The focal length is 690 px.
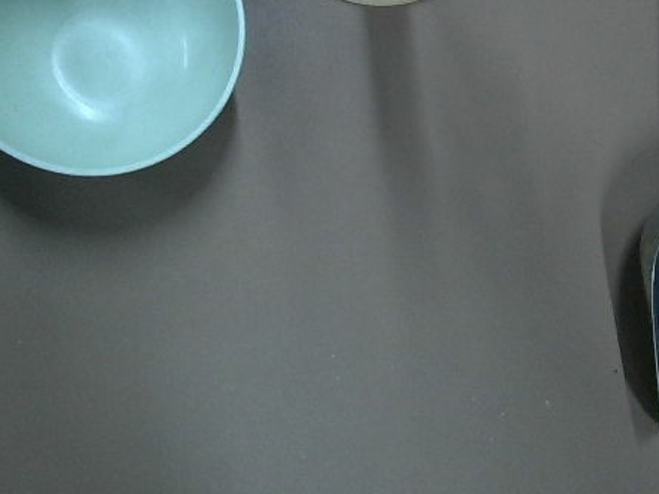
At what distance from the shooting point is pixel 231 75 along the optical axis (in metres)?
0.304

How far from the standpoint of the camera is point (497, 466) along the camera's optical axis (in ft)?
1.272

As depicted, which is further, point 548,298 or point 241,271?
point 548,298

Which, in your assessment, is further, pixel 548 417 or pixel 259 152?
pixel 548 417

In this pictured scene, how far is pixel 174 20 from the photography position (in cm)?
33.5

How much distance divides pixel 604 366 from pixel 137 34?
0.314 m

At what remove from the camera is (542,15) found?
0.395 metres

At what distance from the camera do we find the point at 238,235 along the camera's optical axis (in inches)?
14.19

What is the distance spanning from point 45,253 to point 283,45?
164 mm

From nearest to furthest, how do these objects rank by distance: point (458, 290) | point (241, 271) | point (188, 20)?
point (188, 20) → point (241, 271) → point (458, 290)

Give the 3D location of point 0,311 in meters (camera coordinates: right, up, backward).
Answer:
(-0.162, -0.032, -0.338)

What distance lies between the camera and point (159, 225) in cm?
35.3

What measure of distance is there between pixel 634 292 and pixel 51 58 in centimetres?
34.4

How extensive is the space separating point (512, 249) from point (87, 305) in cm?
23.1

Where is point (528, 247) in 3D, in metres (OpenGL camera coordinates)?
(0.112, 0.000, -0.392)

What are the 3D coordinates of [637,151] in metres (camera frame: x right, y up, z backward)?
(0.181, 0.057, -0.406)

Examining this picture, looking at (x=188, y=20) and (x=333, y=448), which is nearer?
(x=188, y=20)

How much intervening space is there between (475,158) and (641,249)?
102 millimetres

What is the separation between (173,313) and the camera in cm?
35.4

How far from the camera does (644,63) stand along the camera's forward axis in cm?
40.8

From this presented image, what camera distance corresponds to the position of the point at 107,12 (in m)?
0.338

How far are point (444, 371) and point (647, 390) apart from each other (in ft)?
0.406

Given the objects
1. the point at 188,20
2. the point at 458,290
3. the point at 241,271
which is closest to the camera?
the point at 188,20
